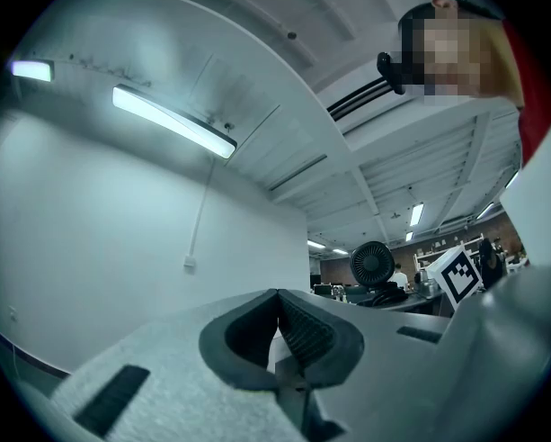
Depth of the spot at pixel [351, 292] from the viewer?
Roughly 3.4 meters from the viewpoint.
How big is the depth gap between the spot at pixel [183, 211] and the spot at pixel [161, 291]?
0.4 meters.
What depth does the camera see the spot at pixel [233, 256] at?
It's about 1.5 meters away.
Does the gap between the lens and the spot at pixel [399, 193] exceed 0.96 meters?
Yes.
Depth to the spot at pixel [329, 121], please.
It's about 1.0 meters away.
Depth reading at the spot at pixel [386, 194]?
Somewhere near 2.3 meters.
